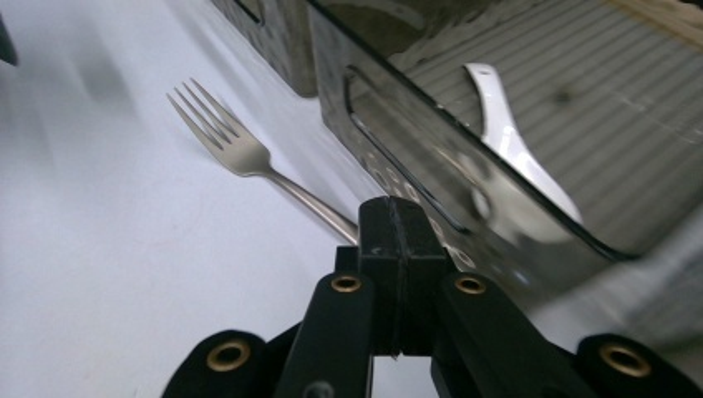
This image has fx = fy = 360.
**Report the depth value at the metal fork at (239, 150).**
20.1 cm

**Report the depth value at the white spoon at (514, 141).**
18.2 cm

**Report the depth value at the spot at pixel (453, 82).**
22.3 cm

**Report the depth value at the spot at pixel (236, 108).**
21.7 cm

